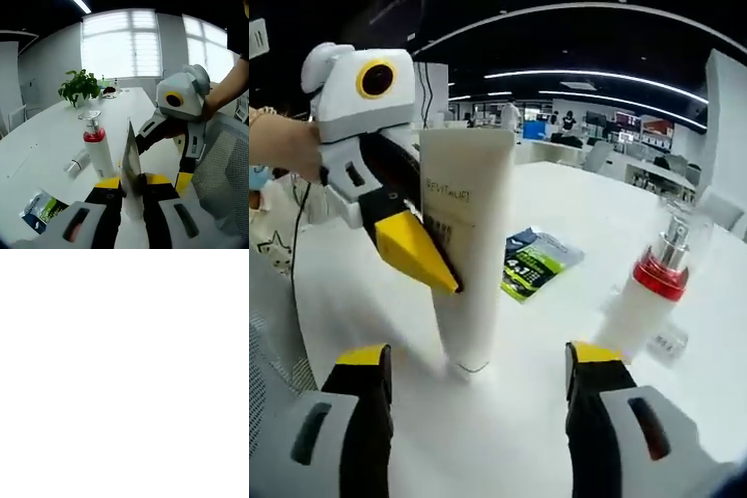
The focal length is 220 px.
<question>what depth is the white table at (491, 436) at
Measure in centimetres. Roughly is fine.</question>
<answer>13 cm.</answer>
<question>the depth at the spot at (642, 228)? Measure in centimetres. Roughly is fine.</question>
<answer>46 cm.</answer>
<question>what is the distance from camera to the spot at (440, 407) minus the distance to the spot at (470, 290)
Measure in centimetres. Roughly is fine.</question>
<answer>4 cm.</answer>
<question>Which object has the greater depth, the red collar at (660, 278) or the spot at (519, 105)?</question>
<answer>The spot at (519, 105).</answer>
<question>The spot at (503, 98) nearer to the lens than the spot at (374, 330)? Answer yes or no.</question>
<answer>No.</answer>
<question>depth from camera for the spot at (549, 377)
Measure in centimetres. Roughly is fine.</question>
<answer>17 cm.</answer>
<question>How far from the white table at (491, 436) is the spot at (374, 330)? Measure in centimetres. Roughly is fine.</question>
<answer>16 cm.</answer>
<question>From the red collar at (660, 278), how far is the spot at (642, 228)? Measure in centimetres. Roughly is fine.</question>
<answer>45 cm.</answer>
